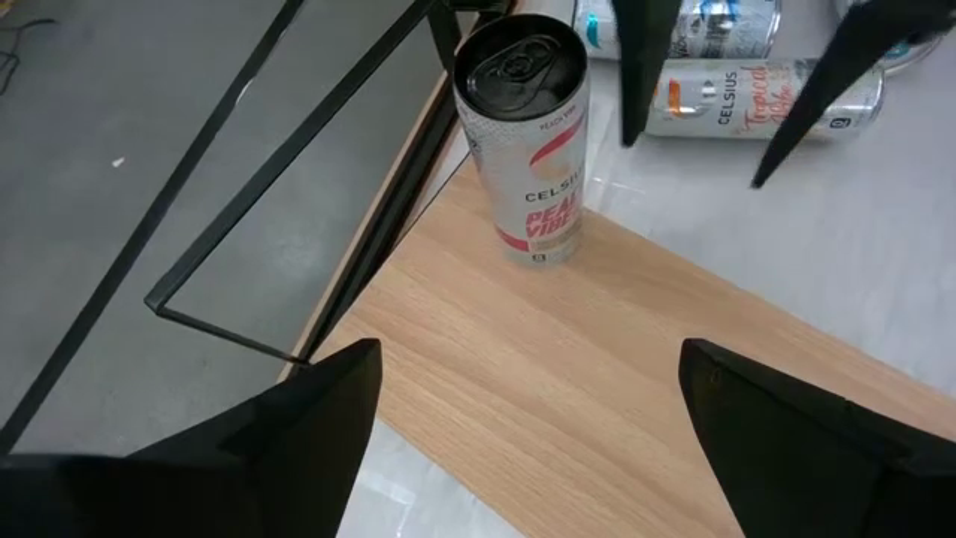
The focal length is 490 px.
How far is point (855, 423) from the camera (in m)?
0.066
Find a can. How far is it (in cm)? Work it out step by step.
Pixel: (526, 136)
Edges: (466, 138), (586, 138)
Apparent size = 586 − 466 = 120 px
Physical size ≈ 5.1 cm
Depth = focal length × physical size ÷ apparent size = 490 × 5.1 ÷ 120 = 20.8 cm
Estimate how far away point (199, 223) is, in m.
1.465
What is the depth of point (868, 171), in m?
0.364
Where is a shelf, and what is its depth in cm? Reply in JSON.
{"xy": [598, 375], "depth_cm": 29.5}
